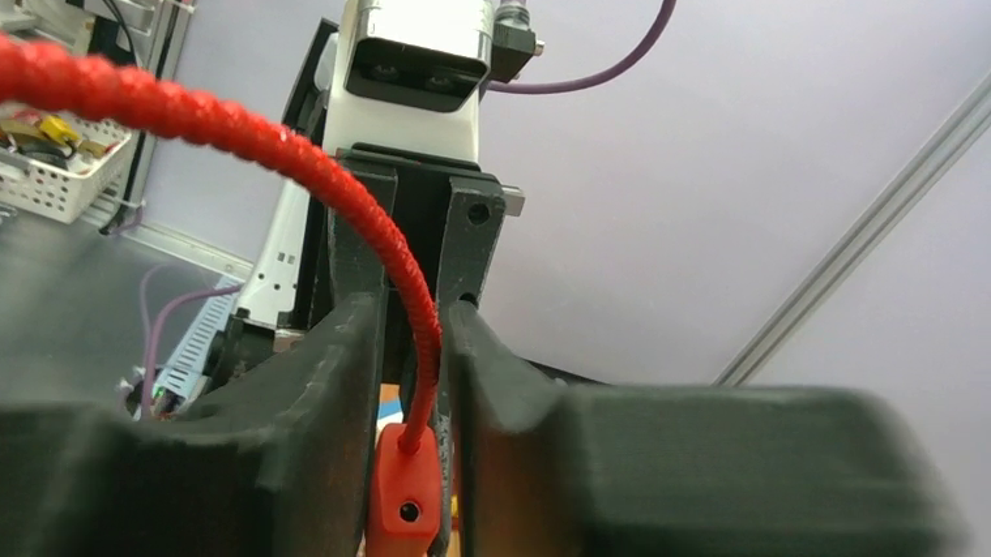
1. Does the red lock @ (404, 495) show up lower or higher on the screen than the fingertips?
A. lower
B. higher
A
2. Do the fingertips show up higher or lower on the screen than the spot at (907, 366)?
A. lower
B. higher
B
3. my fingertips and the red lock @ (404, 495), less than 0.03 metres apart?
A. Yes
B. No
B
